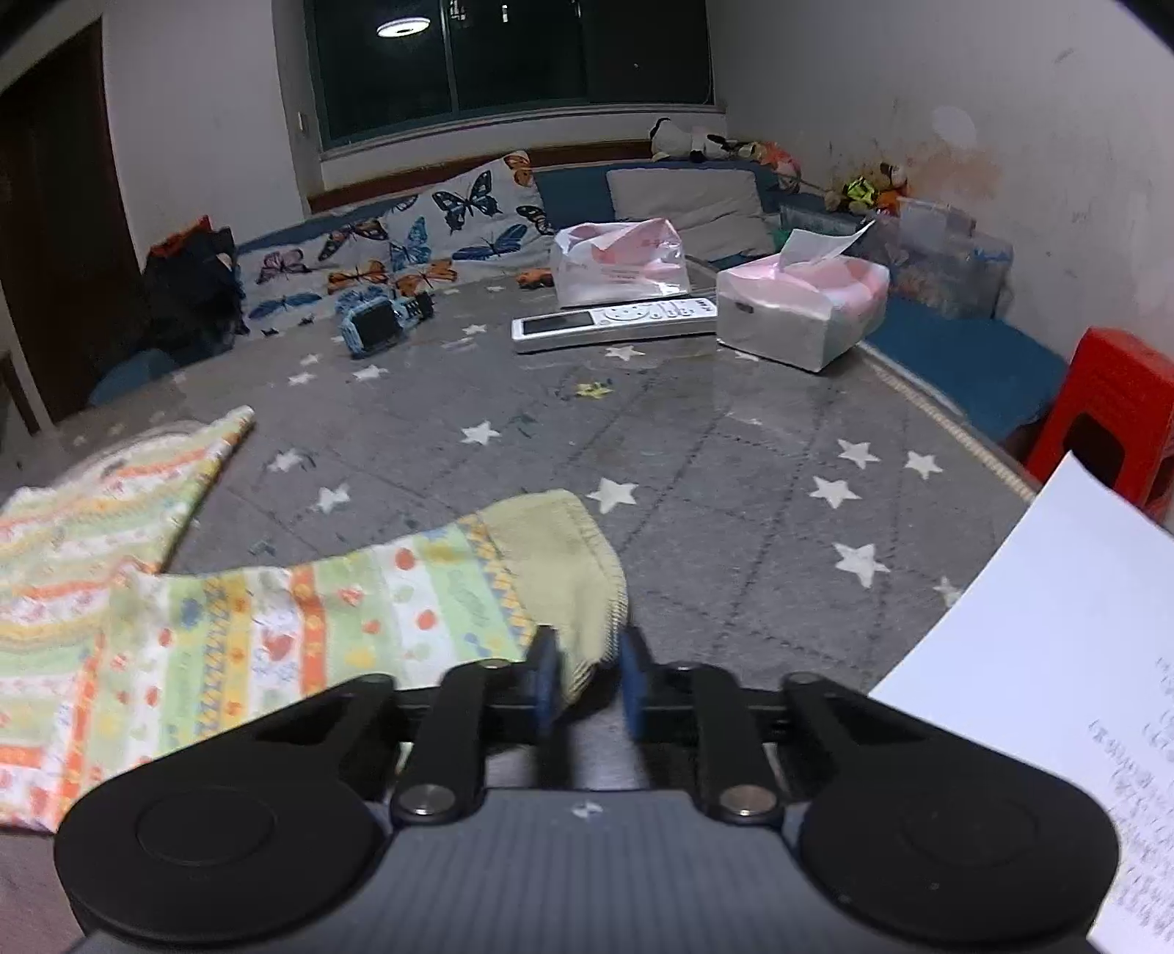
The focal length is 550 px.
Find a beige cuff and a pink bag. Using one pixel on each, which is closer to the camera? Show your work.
Beige cuff: at (565, 557), depth ~ 20.2 cm
Pink bag: at (624, 260), depth ~ 44.8 cm
Depths: 20.2 < 44.8
Closer to the camera: beige cuff
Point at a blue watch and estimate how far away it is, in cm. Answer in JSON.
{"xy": [374, 327], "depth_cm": 42.2}
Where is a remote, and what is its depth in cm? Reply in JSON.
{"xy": [616, 322], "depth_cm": 38.5}
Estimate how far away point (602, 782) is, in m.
0.14
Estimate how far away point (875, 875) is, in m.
0.04
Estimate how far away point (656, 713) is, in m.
0.09
